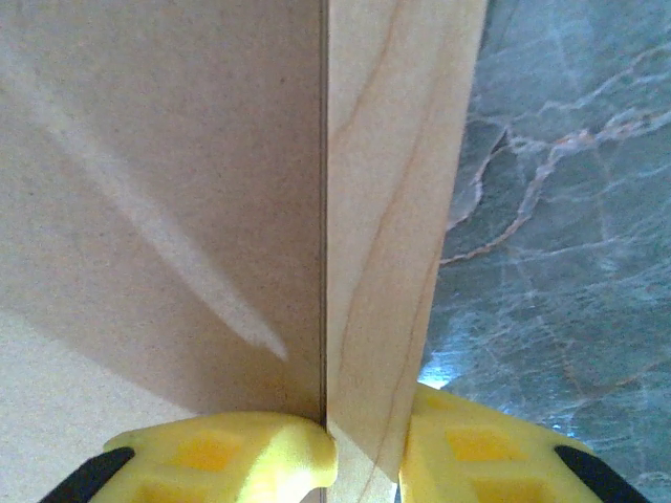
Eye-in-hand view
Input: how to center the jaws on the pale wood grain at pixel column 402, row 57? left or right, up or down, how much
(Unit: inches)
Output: 0.2 to the right; 2.8 up
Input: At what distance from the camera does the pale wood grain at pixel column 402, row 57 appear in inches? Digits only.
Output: 1.7
